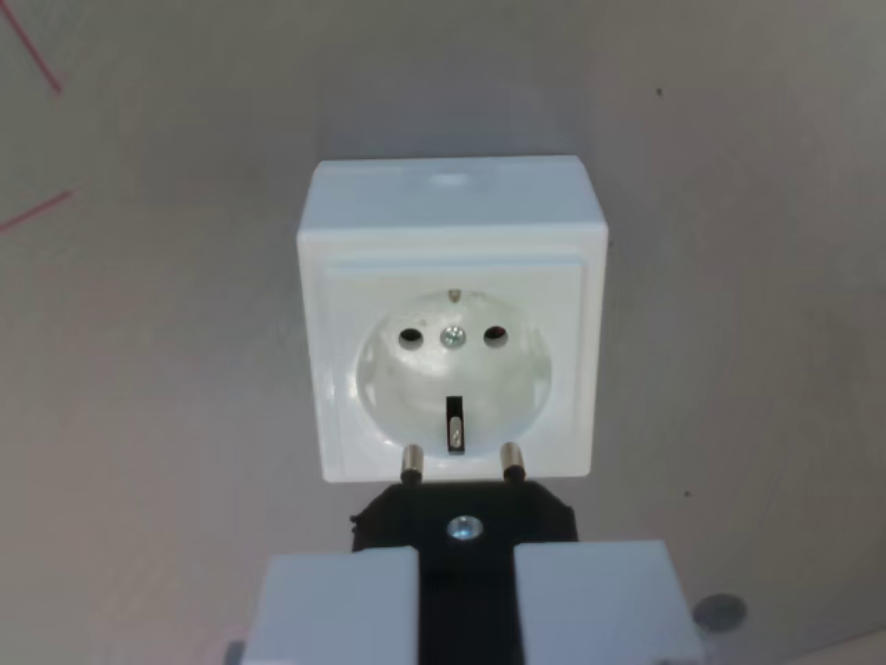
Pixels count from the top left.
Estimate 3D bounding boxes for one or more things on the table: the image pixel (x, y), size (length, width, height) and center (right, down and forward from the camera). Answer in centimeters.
1. white power socket: [453, 308]; [5.9, 5.9, 5.3]; [0.2, -0.6, 19.2] cm

